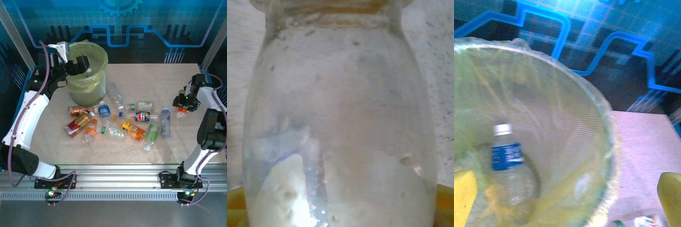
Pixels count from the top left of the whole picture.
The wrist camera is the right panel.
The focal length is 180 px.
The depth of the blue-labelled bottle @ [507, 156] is 15.5 inches.
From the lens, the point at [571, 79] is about 11.2 inches away.
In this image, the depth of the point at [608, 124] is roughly 9.7 inches.
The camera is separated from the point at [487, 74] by 11.3 inches.
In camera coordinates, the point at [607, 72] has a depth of 21.7 inches.
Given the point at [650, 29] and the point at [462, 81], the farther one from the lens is the point at [650, 29].
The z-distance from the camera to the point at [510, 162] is 15.3 inches.
